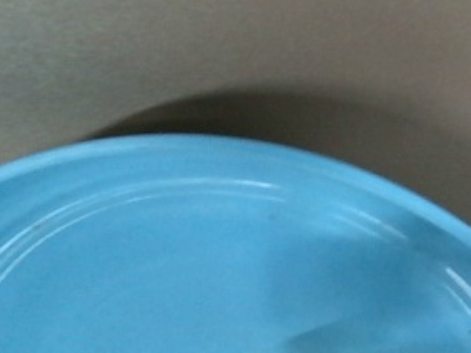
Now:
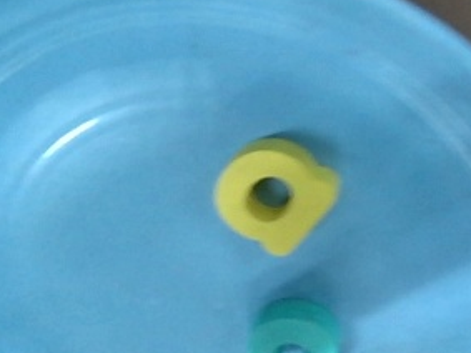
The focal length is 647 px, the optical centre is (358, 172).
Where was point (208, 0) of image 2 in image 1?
[307, 191]
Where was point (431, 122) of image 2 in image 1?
out of view
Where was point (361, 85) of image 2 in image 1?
[425, 280]
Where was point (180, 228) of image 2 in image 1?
out of view
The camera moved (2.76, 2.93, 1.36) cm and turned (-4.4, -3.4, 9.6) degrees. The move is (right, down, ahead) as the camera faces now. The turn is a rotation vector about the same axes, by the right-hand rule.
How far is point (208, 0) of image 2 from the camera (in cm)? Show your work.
Same point in image 1: (307, 191)
Lens distortion: small
With the camera's turn undone = (307, 191) rotated by (4.4, 3.4, -9.6) degrees = (345, 147)
Parallax in y = 147 - 0 = 147 px
Pixels from centre = 147 - 172 = -25 px
Depth = (focal length * move down - pixels from centre * move ahead) / parallax = (647 * 2.93 - (-25) * 1.36) / 147 = (1895.71 - (-34)) / 147 = 1929.71 / 147 = 13.1 cm
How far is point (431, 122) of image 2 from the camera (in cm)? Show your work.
Same point in image 1: out of view, so can't triangulate
Depth by eye ≈ 14.4 cm
